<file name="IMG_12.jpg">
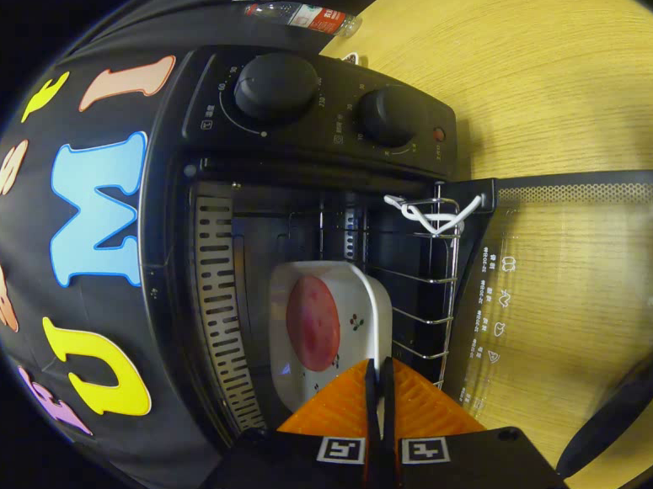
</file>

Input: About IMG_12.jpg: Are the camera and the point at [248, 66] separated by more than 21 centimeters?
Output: No
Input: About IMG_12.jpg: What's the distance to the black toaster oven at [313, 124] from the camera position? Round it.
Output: 11 centimeters
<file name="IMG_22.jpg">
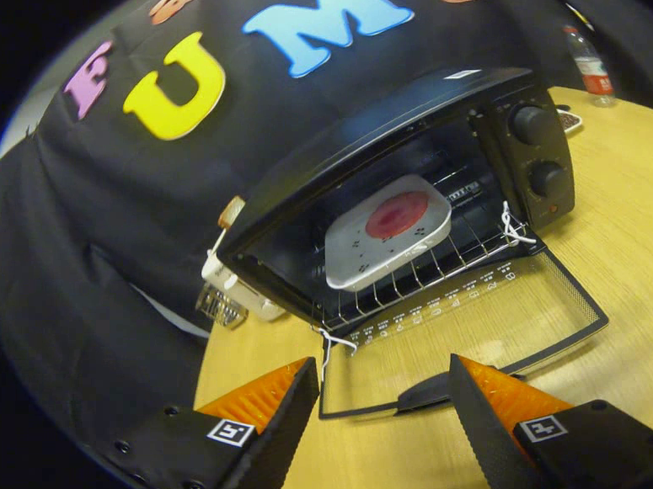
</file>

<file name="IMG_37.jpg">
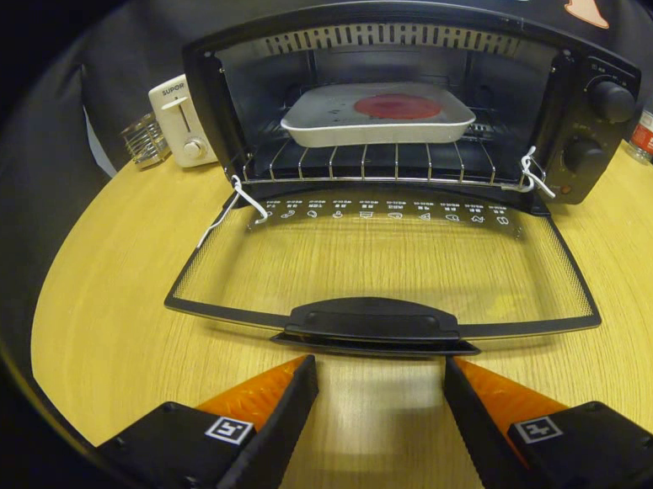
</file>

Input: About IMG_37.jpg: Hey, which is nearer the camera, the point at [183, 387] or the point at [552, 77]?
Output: The point at [552, 77]
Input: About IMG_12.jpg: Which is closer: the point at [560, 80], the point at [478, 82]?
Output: The point at [560, 80]
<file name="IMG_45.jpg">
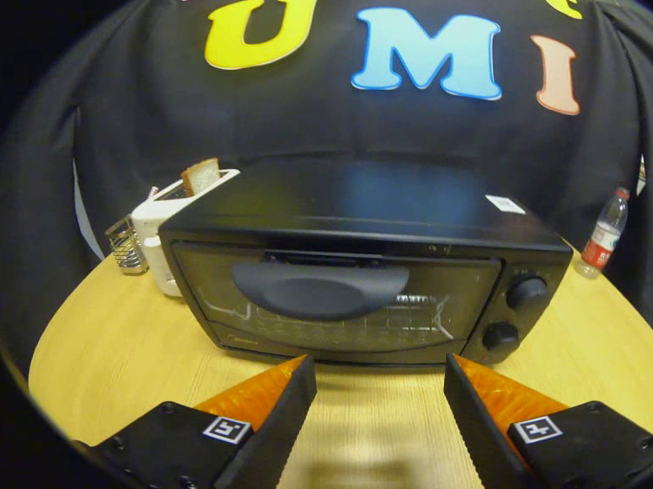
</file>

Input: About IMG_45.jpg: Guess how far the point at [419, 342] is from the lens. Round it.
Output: 19 centimeters
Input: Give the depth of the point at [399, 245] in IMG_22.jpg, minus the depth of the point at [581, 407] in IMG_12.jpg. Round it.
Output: 20 centimeters
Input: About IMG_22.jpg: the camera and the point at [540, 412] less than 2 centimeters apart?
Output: No
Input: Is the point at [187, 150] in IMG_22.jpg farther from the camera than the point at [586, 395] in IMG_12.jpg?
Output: Yes
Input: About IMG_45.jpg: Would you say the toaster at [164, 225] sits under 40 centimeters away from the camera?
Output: Yes
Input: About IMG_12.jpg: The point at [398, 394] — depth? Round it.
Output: 10 centimeters
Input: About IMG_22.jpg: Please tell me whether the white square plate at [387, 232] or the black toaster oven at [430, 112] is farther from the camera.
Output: The white square plate
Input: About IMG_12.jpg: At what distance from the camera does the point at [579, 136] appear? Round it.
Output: 9 centimeters
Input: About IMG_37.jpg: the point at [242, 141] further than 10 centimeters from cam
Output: Yes
